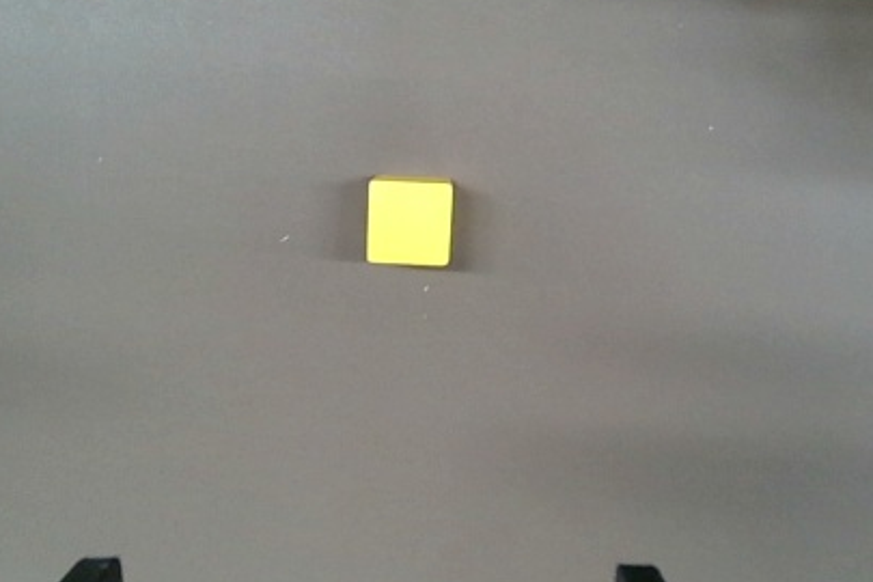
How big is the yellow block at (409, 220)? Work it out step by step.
Real span ≈ 5.2 cm
Edge pixels: (407, 263), (412, 177)
Span in the image = √((412 − 407)² + (263 − 177)²) = 86 px
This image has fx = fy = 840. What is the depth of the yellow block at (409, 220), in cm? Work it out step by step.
Distance from the camera = focal length × real span / span in the image = 840 × 5.2 / 86 = 50.8 cm
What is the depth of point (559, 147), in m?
0.542
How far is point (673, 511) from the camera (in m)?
0.588
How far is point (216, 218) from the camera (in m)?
0.556
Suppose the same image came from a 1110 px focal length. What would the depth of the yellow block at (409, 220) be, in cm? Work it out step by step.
Distance from the camera = focal length × real span / span in the image = 1110 × 5.2 / 86 = 67.1 cm
